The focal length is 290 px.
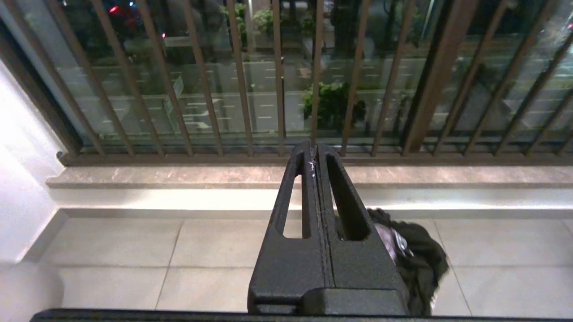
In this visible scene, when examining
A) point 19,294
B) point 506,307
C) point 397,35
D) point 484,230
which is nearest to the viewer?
point 19,294

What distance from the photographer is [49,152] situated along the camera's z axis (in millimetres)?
1177

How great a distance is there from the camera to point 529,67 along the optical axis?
937 millimetres

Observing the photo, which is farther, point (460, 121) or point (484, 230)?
point (484, 230)

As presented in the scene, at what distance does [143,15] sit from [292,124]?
23.00 inches

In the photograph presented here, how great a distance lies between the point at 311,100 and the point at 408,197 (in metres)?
0.612

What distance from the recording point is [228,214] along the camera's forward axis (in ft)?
4.379

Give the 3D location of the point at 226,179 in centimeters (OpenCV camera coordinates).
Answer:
(-24.4, 6.4, 118.3)

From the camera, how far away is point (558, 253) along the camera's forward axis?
1210mm

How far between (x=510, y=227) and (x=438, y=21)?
0.996 meters

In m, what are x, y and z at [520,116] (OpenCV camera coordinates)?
(0.839, -0.169, 1.046)

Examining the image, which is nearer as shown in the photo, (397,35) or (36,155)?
(397,35)

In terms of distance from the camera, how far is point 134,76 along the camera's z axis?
3.213 feet

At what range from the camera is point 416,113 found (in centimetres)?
105.2

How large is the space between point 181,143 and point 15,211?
0.697 metres

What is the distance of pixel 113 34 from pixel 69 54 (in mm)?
207

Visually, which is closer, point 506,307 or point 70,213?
point 506,307

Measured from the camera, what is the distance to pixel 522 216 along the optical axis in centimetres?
130.9

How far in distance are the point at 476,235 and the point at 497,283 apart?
213 mm

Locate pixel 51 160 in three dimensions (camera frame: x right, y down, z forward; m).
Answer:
(-0.964, -0.009, 1.191)

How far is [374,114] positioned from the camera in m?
1.088

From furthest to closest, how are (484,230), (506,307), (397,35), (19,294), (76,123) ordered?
(484,230) > (76,123) > (506,307) > (397,35) > (19,294)

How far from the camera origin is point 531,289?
1.116 m
